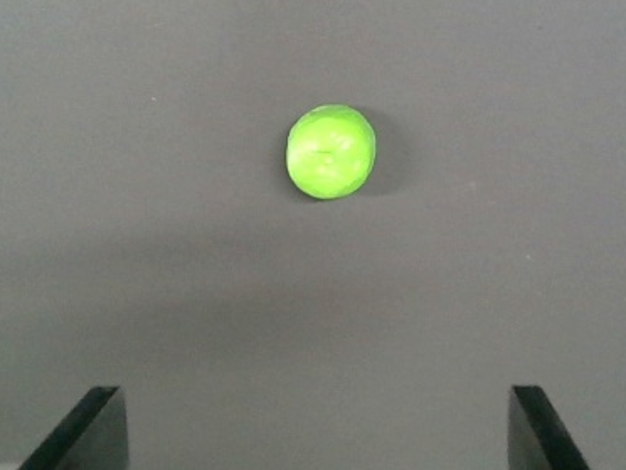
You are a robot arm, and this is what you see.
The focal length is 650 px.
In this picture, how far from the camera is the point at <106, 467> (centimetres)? ~14.7 centimetres
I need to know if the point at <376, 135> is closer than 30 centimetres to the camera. no
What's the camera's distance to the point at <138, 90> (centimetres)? ~57.3 centimetres
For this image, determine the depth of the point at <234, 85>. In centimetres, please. ~56.4 centimetres
